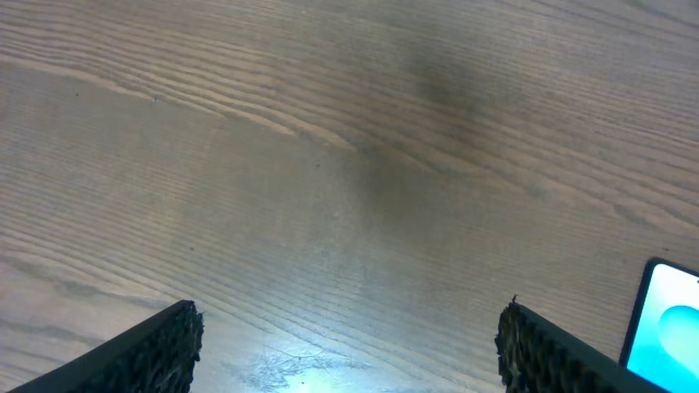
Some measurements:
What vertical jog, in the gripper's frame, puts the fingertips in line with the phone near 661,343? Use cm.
down: 16.3
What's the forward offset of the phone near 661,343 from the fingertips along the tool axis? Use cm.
13.6
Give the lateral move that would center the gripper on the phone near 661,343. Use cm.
right: 25.4
